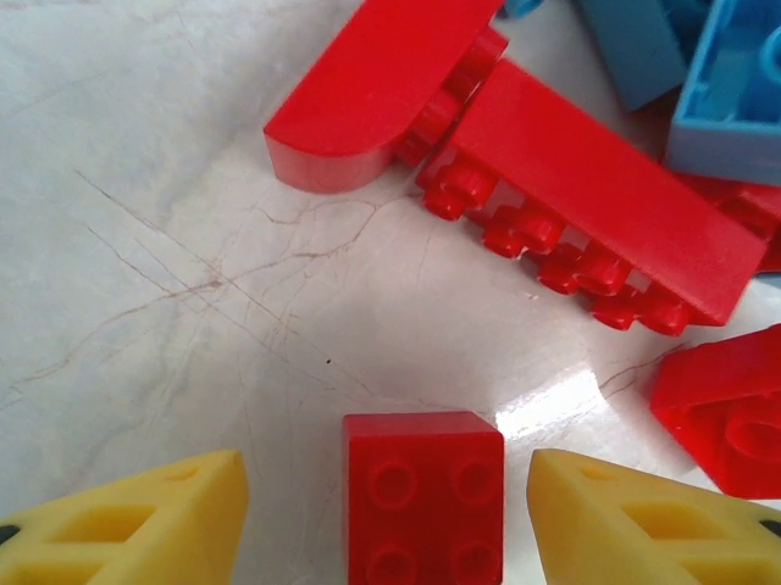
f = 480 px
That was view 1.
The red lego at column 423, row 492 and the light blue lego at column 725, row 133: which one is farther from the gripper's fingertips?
the light blue lego

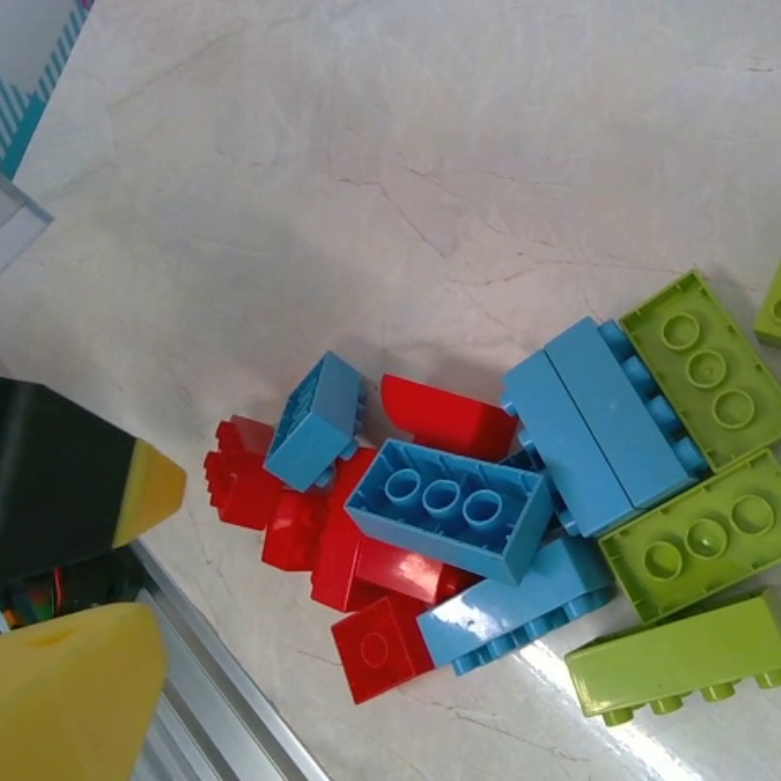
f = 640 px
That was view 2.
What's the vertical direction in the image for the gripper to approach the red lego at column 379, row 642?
down

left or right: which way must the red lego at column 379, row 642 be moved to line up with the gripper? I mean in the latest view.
right

